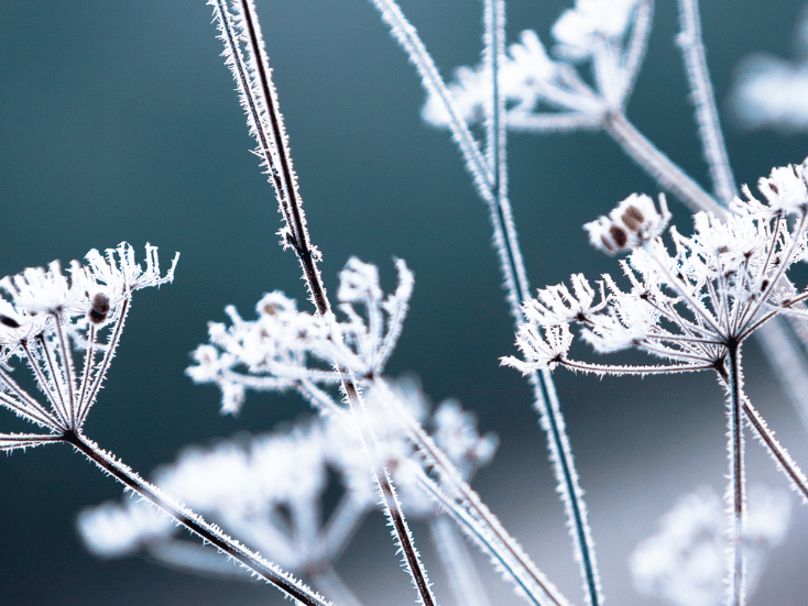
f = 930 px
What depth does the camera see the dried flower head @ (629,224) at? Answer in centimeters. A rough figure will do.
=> 12 centimeters.
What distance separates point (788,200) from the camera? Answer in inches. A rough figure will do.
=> 5 inches.
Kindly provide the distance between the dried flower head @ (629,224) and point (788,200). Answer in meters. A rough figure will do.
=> 0.02 meters.
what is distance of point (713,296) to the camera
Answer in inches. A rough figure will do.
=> 5 inches.
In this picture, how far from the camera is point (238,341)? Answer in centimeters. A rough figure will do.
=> 12 centimeters.
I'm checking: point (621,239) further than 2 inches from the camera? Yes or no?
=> Yes.
